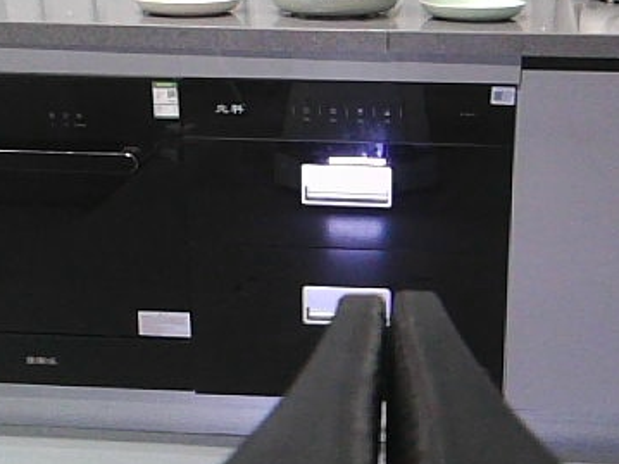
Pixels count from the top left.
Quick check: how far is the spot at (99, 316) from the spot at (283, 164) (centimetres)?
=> 47.7 cm
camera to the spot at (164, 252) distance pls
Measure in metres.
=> 1.626 m
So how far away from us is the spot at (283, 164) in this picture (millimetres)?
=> 1525 mm
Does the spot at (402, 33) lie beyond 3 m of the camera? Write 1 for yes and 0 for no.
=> 0
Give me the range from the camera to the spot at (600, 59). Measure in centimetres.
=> 136.9 cm
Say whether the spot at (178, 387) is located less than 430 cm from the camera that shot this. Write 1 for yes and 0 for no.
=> 1
